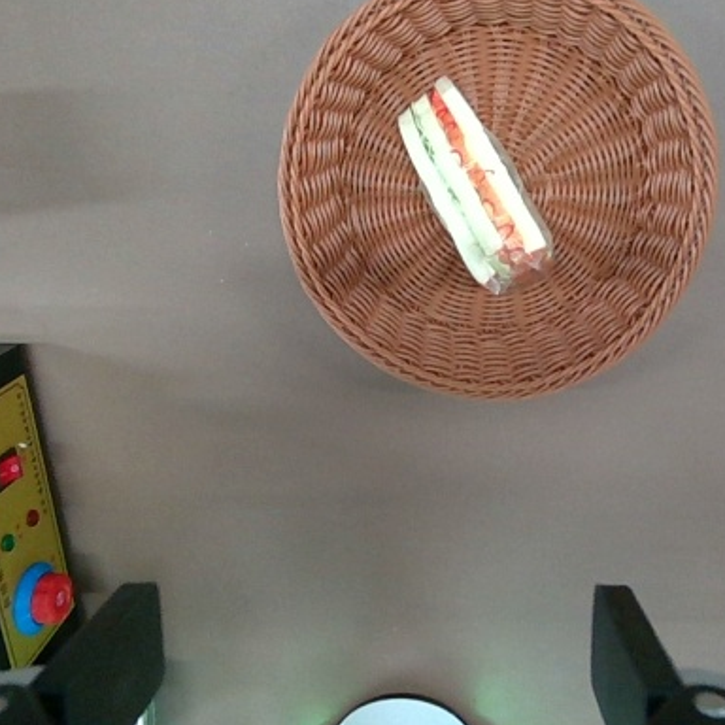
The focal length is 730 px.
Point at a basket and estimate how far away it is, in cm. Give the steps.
Location: (590, 95)
Edges: (280, 176), (714, 176)
Size in pixels = 714 - 280 = 434 px
Physical size ≈ 28.7 cm
Depth = focal length × physical size / size in pixels = 730 × 28.7 / 434 = 48.3 cm
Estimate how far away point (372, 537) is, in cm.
65.3
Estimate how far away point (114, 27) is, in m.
0.516
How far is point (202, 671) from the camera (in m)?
0.714
